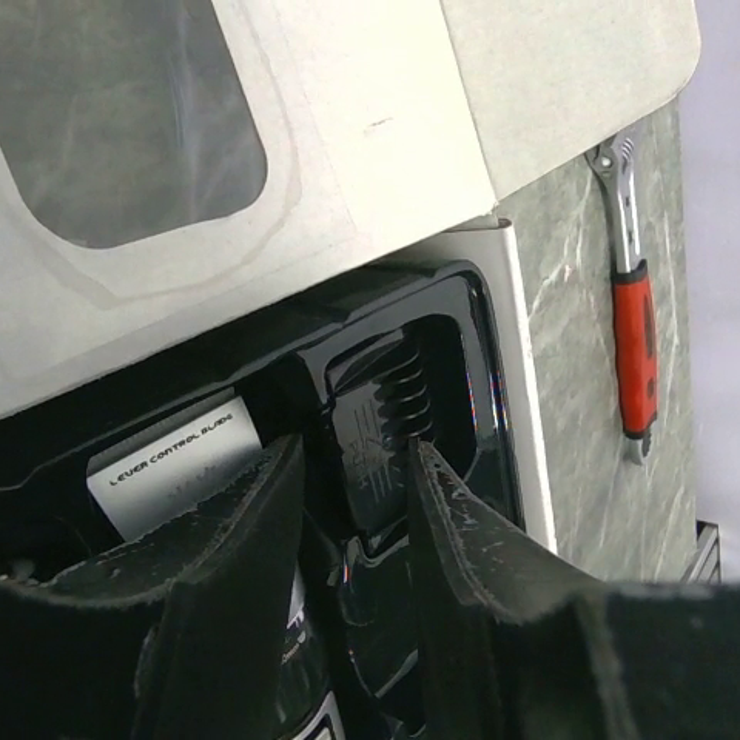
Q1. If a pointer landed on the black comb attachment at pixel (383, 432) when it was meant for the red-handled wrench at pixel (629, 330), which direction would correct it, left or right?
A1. Right

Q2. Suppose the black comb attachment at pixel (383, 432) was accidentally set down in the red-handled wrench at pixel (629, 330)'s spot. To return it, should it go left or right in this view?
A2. Left

